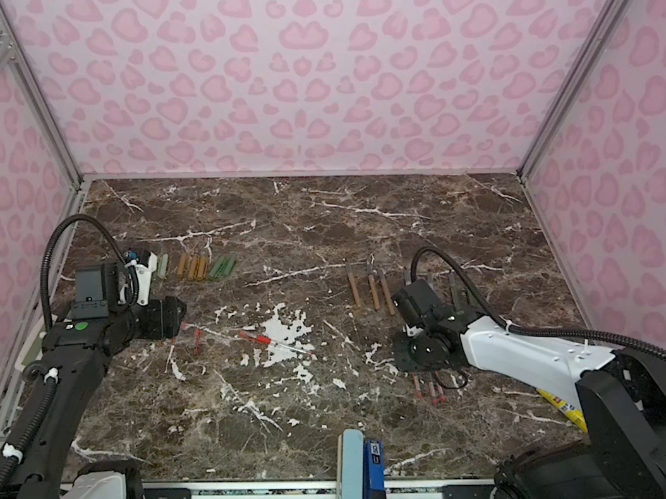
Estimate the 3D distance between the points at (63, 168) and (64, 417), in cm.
85.4
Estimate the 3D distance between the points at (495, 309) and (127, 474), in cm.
75.8
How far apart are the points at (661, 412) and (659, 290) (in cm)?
52.7
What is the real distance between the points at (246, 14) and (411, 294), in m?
0.63
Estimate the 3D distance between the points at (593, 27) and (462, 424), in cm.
82.2
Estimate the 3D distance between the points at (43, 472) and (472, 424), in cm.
70.5
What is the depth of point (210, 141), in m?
1.19
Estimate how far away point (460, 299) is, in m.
1.00
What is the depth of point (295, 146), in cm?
120.6
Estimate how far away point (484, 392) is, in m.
0.88
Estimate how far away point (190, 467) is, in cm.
79.9
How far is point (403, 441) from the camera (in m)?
0.82
